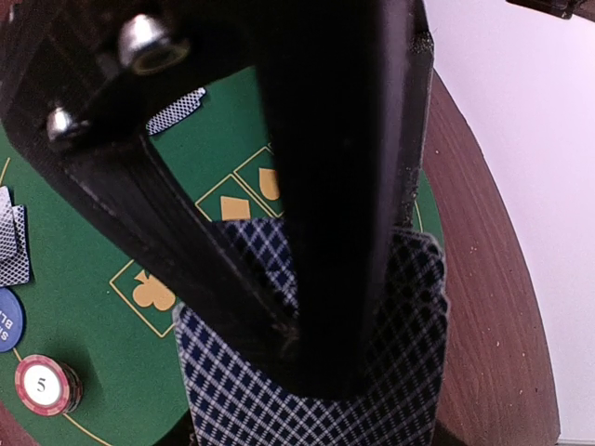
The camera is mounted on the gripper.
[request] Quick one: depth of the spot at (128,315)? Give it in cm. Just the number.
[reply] 19.4
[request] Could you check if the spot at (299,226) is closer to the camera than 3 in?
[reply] Yes
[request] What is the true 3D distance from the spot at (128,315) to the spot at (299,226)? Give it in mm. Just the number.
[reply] 212
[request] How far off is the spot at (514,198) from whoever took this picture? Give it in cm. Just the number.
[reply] 44.4
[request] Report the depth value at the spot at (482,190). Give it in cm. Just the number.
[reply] 43.1
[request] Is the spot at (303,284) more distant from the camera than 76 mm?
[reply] No
